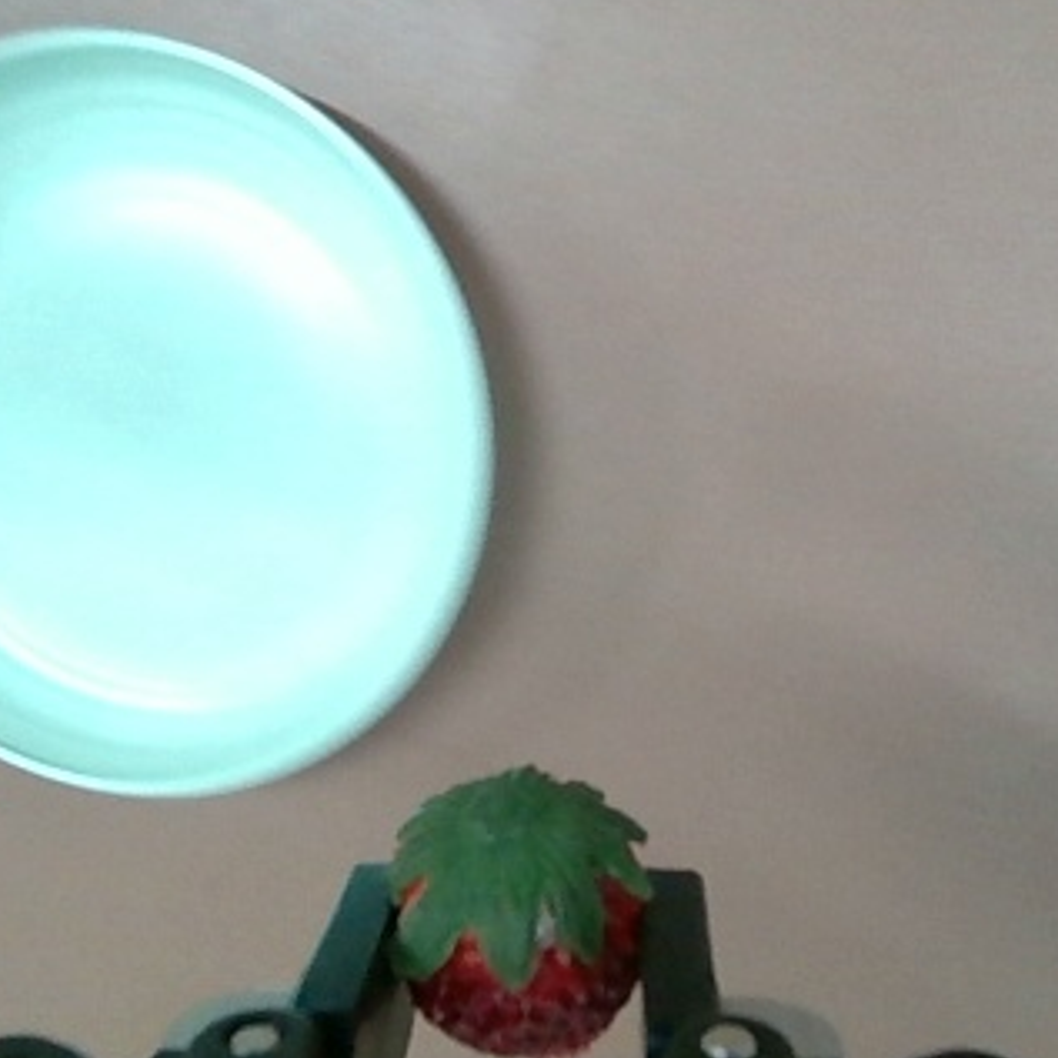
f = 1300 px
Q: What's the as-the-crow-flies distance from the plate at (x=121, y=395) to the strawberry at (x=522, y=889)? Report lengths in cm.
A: 25.5
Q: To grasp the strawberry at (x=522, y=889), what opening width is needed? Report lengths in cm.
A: 2.6
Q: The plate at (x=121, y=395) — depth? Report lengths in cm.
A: 35.0
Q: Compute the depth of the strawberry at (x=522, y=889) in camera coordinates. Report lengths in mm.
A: 138
